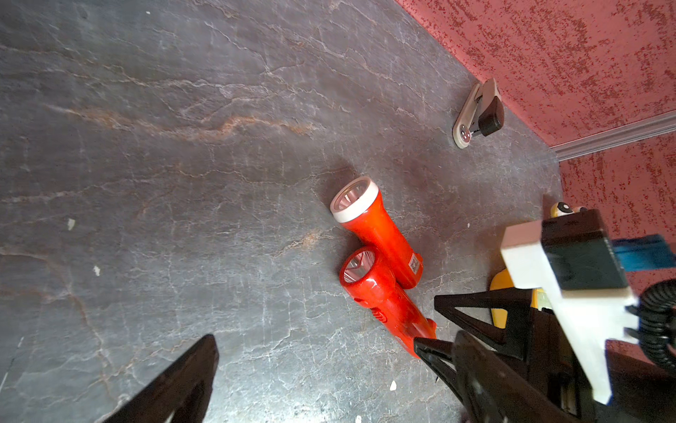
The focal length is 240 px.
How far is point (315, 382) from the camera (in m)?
0.202
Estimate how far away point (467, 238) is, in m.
0.360
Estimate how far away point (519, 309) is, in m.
0.190
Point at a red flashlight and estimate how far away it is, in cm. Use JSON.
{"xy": [357, 209], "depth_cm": 19.9}
